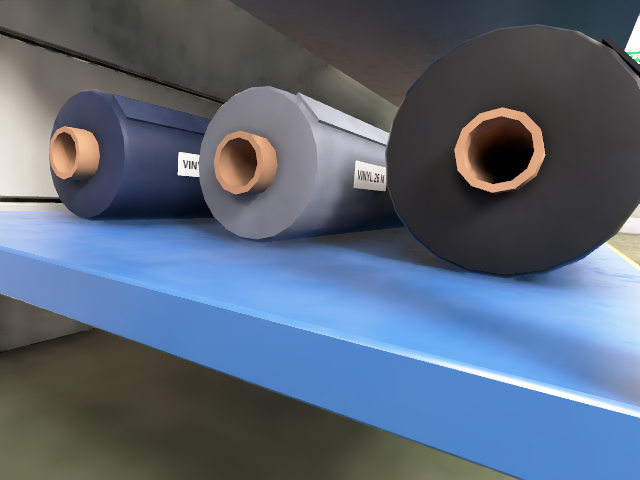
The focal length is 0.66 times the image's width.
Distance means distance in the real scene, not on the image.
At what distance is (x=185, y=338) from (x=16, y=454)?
31.6 centimetres

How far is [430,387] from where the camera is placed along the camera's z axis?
13.1 centimetres

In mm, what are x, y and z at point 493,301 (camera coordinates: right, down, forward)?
(86, 30, 212)

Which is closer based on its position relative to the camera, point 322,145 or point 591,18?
point 322,145

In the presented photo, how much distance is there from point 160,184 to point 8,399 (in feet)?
0.941

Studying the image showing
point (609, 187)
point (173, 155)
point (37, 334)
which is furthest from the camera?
point (37, 334)

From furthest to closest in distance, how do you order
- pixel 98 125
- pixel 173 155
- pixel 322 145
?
pixel 173 155 → pixel 98 125 → pixel 322 145

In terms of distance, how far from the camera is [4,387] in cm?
48.3

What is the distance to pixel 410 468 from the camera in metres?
0.395

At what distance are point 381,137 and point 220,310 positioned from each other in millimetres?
338

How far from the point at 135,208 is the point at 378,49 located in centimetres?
66.3

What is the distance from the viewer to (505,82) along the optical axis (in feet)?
0.872

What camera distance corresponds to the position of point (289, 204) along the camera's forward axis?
339 millimetres

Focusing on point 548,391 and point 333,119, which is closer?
point 548,391

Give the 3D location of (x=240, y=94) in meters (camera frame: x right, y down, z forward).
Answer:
(-0.067, -0.122, 0.358)

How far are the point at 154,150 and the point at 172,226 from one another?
0.077m

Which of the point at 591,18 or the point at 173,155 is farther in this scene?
the point at 591,18

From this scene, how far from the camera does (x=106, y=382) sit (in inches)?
20.22

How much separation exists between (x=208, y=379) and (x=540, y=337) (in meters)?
0.466

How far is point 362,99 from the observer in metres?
1.424

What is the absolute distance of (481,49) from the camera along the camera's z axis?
273mm

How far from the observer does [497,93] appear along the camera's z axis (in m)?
0.269

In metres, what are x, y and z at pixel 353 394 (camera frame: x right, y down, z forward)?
(0.011, 0.052, 0.144)
